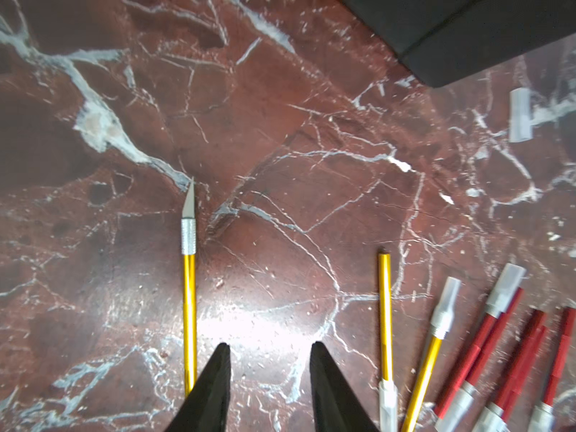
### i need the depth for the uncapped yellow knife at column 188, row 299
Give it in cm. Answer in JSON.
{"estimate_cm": 14}

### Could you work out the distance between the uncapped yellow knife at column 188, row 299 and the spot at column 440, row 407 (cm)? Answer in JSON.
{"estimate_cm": 23}

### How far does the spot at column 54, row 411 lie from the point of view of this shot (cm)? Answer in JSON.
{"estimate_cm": 13}

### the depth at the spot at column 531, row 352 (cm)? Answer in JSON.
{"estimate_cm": 25}

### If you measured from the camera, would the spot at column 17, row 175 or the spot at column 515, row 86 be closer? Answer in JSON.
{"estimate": "spot at column 17, row 175"}

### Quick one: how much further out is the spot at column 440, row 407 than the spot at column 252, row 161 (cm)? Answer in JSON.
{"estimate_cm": 7}

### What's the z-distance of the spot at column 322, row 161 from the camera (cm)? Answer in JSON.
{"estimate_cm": 17}

